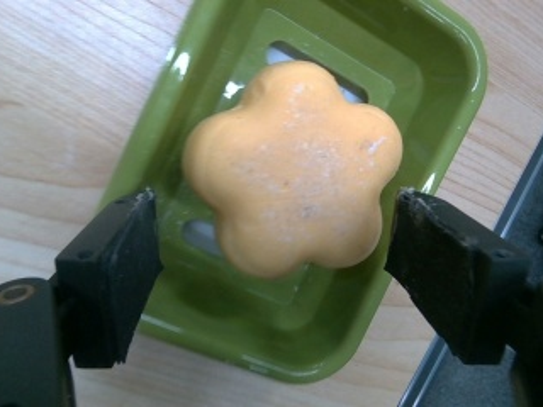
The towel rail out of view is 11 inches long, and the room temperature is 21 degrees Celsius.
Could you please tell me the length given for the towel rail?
The towel rail is given as 11 inches long.
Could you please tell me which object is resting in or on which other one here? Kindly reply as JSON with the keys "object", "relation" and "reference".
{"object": "orange flower-shaped soap", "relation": "in", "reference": "green dish"}
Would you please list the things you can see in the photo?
I can see an orange flower-shaped soap, a green dish, two black gripper fingers, a light wood-grain surface and part of a dark grey object at the right edge.
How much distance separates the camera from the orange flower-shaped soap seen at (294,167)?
The depth is 0.102 m.
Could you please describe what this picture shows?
A robot gripper's two black fingers are positioned over an orange, flower-shaped object that looks like a bar of soap, which sits in a green dish on a light wood-grain surface.
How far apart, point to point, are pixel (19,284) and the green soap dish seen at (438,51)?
Looks like 0.135 m.
